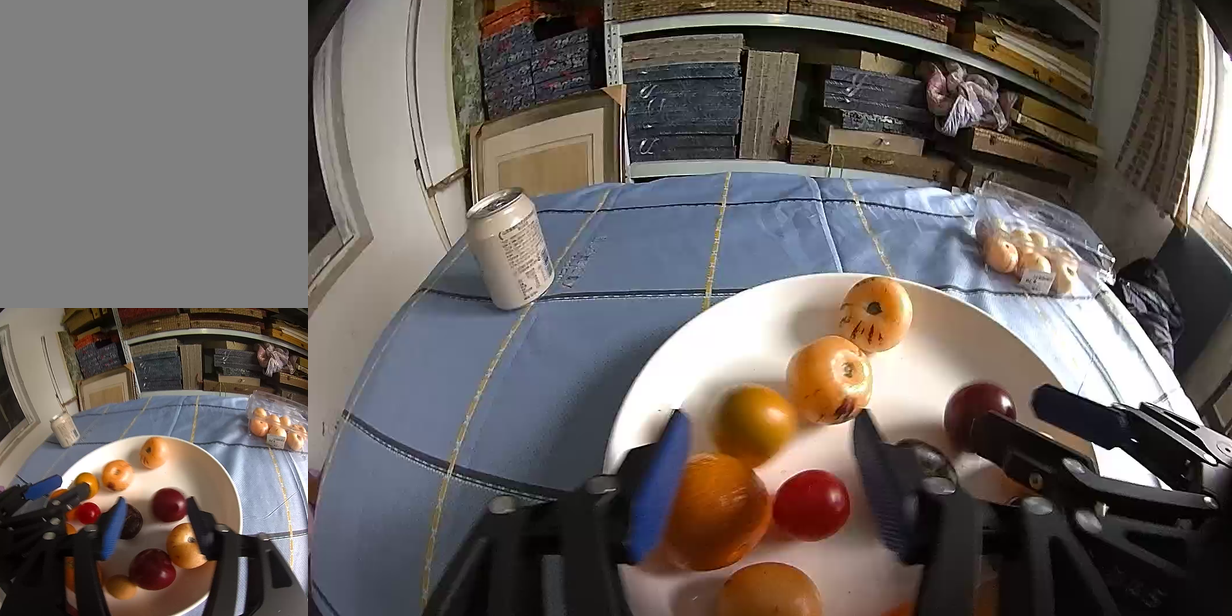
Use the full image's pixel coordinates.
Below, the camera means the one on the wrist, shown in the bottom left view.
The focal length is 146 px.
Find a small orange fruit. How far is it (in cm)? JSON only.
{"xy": [120, 586], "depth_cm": 9.1}
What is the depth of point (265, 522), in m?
0.131
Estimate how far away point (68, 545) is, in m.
0.060
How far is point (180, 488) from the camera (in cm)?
18.9
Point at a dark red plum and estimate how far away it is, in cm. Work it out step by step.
Position in the image: (168, 504)
Opposite edges: (167, 487), (169, 522)
Size in the image = sqrt((169 - 167)^2 + (522 - 487)^2) = 35 px
Actual size ≈ 3.5 cm
Depth = focal length * actual size / size in the image = 146 * 3.5 / 35 = 14.6 cm
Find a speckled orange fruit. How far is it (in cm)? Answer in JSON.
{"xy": [182, 546], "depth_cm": 10.5}
